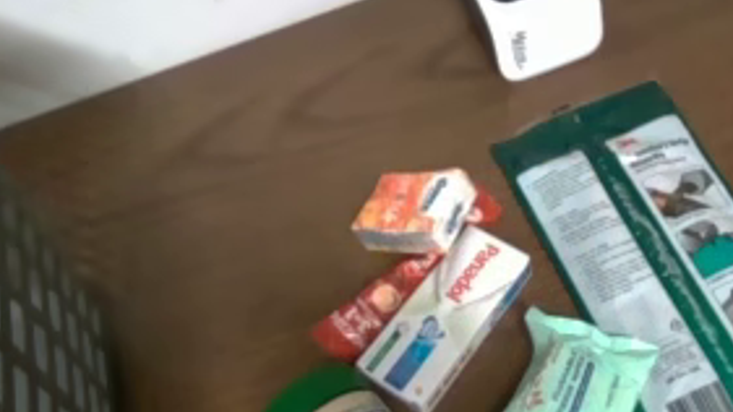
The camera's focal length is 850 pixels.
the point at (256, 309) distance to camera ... 59.8cm.
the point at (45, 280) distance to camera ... 49.0cm.
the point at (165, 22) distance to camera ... 72.3cm.
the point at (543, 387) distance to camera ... 48.2cm.
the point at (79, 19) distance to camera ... 70.1cm.
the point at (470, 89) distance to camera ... 66.7cm.
